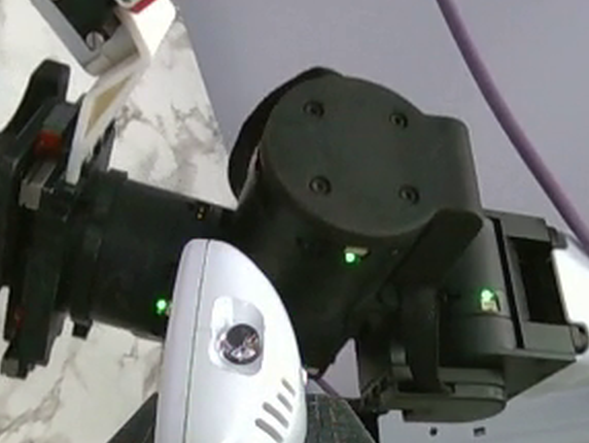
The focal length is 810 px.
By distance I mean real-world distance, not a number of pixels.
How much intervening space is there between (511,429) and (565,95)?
36.5 cm

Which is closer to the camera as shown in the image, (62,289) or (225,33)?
(62,289)

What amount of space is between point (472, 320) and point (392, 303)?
3.5 centimetres

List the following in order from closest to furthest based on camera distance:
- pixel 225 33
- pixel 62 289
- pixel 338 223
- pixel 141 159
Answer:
1. pixel 338 223
2. pixel 62 289
3. pixel 141 159
4. pixel 225 33

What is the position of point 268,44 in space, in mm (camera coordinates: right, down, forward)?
(-25, -165, 785)

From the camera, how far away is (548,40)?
730 millimetres

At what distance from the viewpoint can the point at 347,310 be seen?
26.8cm

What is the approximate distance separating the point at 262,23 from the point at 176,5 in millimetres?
82

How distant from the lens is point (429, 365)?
0.946 ft

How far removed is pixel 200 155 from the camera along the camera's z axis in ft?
2.405

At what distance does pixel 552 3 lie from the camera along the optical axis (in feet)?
2.368

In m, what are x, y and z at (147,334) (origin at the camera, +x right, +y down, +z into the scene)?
(-0.055, 0.043, 0.301)

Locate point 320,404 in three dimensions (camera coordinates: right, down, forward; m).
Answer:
(0.004, 0.030, 0.130)

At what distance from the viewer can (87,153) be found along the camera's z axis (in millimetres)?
290

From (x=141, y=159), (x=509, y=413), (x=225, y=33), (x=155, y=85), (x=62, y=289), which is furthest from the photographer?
(x=225, y=33)

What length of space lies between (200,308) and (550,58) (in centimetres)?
68.6

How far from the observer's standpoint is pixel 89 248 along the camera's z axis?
282 millimetres

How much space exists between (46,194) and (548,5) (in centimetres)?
58.1

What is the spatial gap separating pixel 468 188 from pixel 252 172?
0.065 m

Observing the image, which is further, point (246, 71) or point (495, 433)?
point (246, 71)

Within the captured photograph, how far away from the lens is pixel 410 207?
0.235m

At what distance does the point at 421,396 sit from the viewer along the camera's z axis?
0.294m
